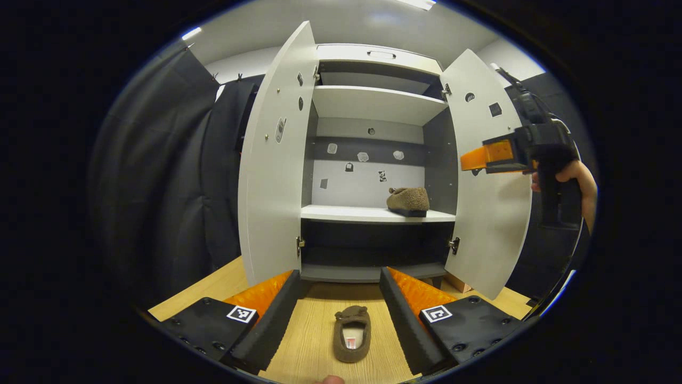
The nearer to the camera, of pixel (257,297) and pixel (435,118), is pixel (257,297).
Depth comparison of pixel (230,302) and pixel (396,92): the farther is pixel (396,92).
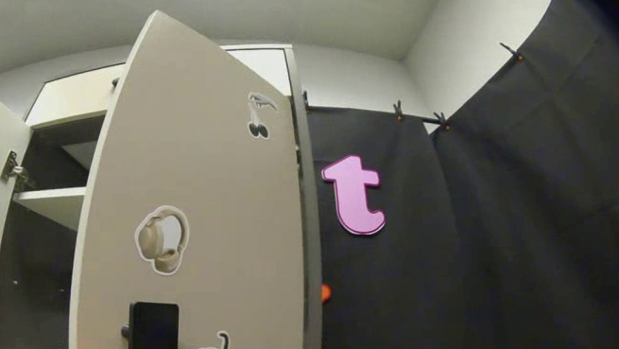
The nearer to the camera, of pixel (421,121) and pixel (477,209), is pixel (477,209).
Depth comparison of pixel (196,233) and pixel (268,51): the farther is pixel (268,51).
